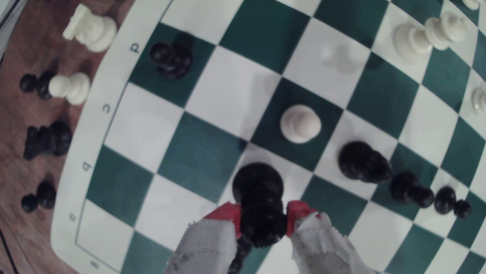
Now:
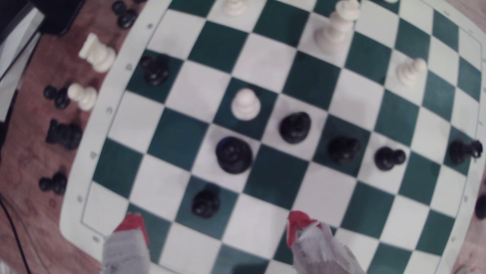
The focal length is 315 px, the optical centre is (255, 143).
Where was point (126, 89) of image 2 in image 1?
[130, 80]
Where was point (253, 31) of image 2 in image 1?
[315, 15]
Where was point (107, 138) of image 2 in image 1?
[104, 146]
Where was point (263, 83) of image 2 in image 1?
[324, 93]
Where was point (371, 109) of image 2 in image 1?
[443, 140]
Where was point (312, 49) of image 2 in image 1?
[389, 53]
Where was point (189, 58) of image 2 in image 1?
[222, 43]
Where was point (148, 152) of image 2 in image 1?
[159, 172]
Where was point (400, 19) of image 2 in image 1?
[479, 32]
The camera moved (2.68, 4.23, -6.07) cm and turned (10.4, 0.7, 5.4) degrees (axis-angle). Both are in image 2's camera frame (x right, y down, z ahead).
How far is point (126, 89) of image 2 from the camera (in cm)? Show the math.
Same point in image 1: (130, 80)
Lens distortion: too large to triangulate
Depth ≈ 21.8 cm
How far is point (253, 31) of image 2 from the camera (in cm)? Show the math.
Same point in image 1: (315, 15)
Lens distortion: too large to triangulate
Depth ≈ 22.3 cm
